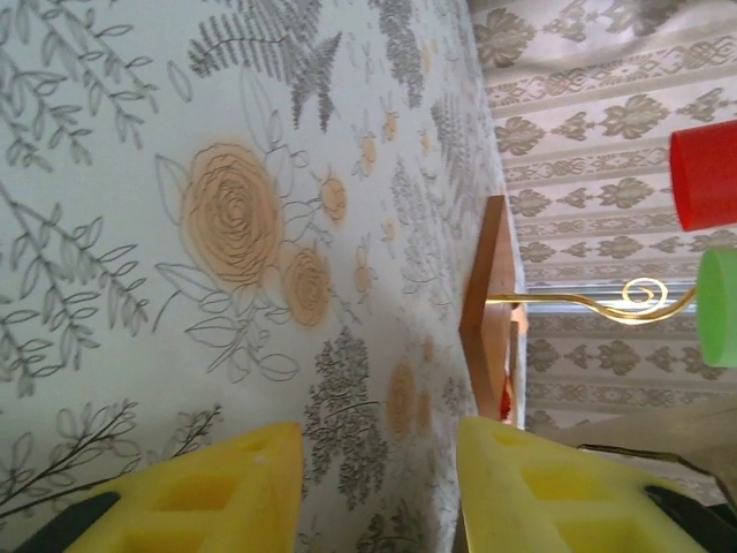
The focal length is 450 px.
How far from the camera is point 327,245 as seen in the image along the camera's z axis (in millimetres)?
170

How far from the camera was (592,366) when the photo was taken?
822 mm

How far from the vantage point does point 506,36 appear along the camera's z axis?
47.2cm

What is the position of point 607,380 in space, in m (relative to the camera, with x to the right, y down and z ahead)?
(0.422, 0.186, 0.800)

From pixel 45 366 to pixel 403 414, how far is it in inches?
7.34

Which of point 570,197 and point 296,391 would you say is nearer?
point 296,391

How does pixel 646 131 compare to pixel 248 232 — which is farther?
pixel 646 131

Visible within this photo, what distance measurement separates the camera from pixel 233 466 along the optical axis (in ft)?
0.24

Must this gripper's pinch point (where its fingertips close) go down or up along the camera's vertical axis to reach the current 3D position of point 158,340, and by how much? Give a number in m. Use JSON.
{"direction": "up", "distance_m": 0.020}

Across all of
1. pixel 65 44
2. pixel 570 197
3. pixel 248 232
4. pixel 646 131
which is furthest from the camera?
pixel 570 197

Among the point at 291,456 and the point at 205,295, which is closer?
the point at 291,456

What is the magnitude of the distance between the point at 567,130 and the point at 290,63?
0.51 metres

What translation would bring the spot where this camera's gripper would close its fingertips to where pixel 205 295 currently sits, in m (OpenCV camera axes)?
(-0.044, -0.030, 0.019)

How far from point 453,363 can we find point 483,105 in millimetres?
302

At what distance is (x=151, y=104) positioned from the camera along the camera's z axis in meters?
0.10

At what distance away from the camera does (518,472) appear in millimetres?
68

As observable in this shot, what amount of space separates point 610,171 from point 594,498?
64.4cm

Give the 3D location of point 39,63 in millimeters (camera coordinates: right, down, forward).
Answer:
(-59, -38, 79)

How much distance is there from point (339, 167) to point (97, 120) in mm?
102

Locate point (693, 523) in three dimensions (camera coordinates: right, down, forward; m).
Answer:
(0.040, 0.030, 0.055)

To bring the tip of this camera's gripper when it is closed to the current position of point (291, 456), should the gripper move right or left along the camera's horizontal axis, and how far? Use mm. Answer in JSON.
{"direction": "left", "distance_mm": 17}

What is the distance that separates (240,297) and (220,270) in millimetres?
11

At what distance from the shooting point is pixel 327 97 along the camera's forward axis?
0.570 feet

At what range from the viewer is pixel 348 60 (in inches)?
7.50

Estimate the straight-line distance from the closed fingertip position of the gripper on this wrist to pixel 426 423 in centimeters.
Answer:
19.2

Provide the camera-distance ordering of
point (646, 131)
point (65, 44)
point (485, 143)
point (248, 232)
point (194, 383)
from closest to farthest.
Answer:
1. point (65, 44)
2. point (194, 383)
3. point (248, 232)
4. point (485, 143)
5. point (646, 131)

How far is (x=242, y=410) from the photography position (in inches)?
4.88
